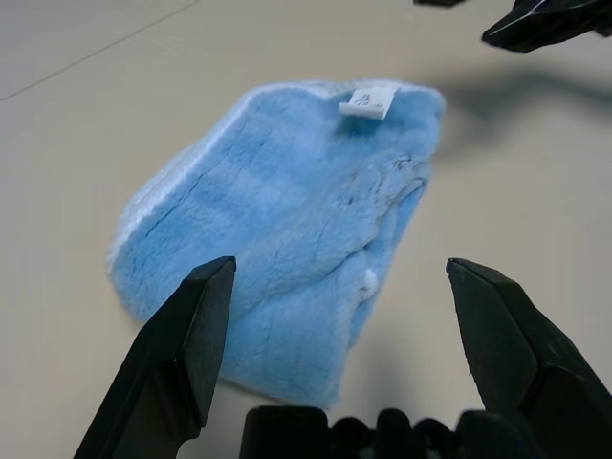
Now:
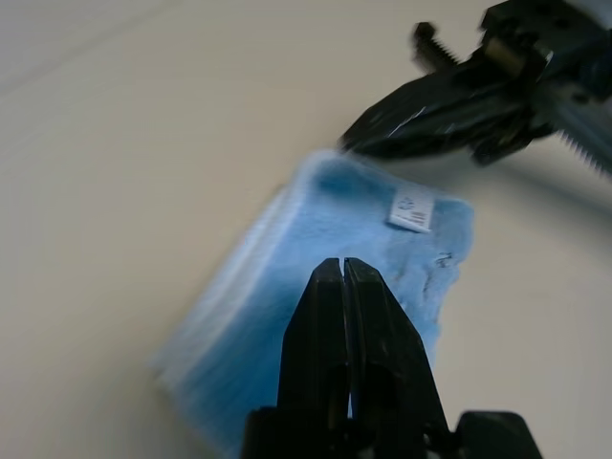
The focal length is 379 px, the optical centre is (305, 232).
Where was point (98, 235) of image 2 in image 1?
[86, 158]
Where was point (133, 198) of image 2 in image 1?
[119, 131]
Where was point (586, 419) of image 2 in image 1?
[553, 288]
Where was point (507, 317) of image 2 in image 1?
[472, 208]
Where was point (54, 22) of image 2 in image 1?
[71, 20]
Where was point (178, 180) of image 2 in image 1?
[160, 116]
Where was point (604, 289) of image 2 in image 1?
[582, 182]
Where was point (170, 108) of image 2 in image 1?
[161, 69]
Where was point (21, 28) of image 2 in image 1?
[45, 26]
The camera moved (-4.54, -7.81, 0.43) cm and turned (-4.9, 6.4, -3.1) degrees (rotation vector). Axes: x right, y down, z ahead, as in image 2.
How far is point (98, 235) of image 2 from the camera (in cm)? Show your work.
Same point in image 1: (86, 158)
Lens distortion: small
Corrected for the turn = (86, 158) rotated by (4.9, -6.4, 3.1) degrees = (25, 102)
Parallax in y = 102 - 235 = -133 px
Pixels from centre = 102 - 232 = -130 px
Depth = (focal length * move down - pixels from centre * move ahead) / parallax = (379 * (-7.81) - (-130) * 0.43) / (-133) = (-2959.99 - (-55.9)) / (-133) = -2904.09 / (-133) = 21.8 cm
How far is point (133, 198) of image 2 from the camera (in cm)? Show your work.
Same point in image 1: (119, 131)
Lens distortion: small
Corrected for the turn = (119, 131) rotated by (4.9, -6.4, 3.1) degrees = (64, 75)
Parallax in y = 75 - 198 = -123 px
Pixels from centre = 75 - 232 = -157 px
Depth = (focal length * move down - pixels from centre * move ahead) / parallax = (379 * (-7.81) - (-157) * 0.43) / (-123) = (-2959.99 - (-67.51)) / (-123) = -2892.48 / (-123) = 23.5 cm
